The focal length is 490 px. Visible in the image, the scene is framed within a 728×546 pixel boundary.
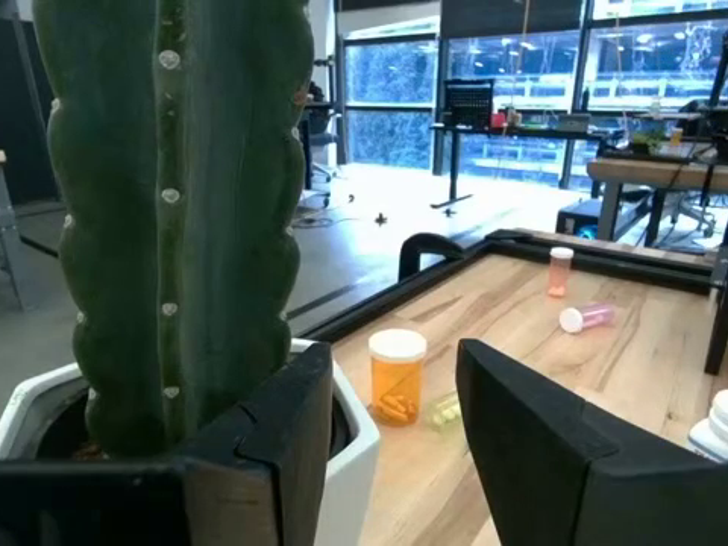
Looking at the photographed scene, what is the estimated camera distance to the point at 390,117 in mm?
5042

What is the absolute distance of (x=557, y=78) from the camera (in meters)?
3.975

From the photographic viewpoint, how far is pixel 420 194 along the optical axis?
15.839ft

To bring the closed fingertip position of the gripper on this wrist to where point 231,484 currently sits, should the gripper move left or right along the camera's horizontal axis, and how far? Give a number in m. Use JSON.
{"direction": "left", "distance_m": 0.019}

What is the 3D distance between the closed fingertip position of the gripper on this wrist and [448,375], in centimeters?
37.0

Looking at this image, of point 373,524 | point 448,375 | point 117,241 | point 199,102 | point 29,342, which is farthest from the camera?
point 29,342

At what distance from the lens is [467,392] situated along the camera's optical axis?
9.6 cm

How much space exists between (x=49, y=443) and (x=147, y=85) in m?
0.139

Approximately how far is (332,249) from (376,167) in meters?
2.126

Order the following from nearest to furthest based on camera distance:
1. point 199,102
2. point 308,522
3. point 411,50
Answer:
point 308,522
point 199,102
point 411,50

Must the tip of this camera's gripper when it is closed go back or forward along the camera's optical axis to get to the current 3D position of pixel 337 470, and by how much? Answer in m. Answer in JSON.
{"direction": "forward", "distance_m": 0.045}

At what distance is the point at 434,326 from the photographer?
56.2 centimetres

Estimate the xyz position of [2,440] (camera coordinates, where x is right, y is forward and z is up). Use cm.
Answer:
(-12.4, 16.2, -5.7)

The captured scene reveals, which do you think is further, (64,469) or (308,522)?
(308,522)

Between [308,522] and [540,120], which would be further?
[540,120]

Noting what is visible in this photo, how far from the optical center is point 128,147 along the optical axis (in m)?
0.127

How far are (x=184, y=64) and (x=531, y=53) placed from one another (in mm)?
4507

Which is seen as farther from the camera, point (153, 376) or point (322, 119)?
point (322, 119)

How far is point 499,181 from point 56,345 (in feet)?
12.959

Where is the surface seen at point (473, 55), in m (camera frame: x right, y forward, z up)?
(0.950, 4.304, 1.890)

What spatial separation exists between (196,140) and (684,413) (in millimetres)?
450

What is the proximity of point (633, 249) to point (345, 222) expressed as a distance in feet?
11.426

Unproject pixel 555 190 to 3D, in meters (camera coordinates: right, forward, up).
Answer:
(1.746, 4.546, 0.755)

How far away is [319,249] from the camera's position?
3530 mm

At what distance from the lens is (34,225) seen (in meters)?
3.737

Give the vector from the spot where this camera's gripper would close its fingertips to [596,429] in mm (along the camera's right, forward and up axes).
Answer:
(24, -44, -1)

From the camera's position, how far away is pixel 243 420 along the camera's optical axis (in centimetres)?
6.8
